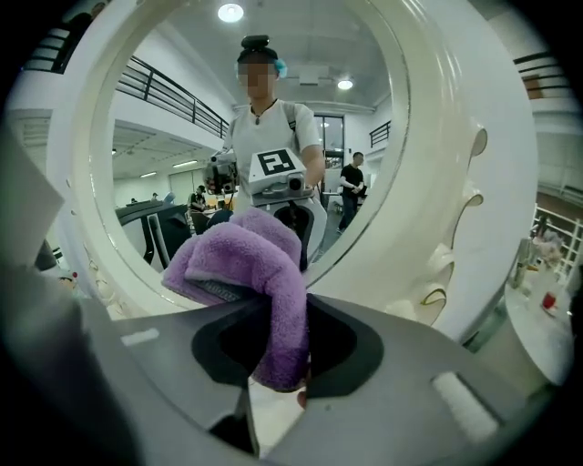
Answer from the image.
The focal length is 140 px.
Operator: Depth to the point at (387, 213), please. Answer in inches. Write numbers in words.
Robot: Four inches
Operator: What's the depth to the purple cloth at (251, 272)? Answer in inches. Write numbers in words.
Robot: Four inches
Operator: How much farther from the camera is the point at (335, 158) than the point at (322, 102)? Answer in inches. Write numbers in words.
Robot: Fifty-six inches
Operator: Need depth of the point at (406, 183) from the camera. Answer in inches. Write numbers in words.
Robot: Three inches
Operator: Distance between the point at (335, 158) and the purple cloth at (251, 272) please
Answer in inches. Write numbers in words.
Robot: Two hundred sixty-five inches
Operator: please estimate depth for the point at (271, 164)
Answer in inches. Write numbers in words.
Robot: Eight inches
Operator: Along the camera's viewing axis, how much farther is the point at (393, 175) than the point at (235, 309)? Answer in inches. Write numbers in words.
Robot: One inch
